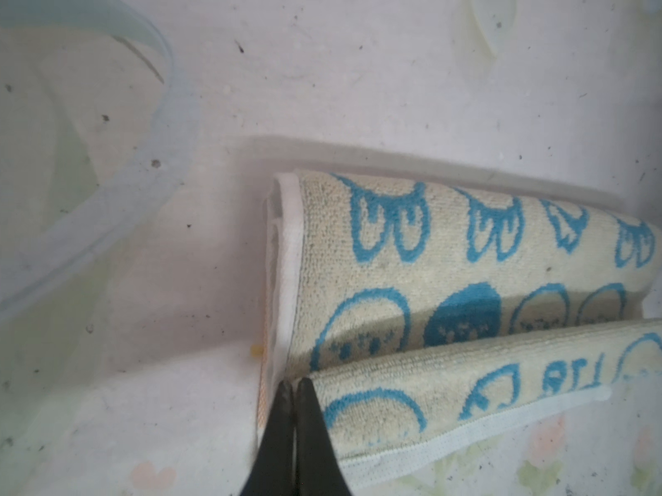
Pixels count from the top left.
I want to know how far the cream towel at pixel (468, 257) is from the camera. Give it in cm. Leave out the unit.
13

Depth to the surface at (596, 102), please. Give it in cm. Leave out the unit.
20

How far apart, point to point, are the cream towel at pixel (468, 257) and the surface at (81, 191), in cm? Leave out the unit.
15

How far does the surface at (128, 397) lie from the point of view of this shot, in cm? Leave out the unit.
10

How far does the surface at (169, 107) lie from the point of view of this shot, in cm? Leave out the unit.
9

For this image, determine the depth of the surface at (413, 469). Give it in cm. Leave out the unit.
16

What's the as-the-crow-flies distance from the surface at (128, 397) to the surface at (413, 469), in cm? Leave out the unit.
15

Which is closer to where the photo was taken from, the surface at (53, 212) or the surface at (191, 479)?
surface at (53, 212)

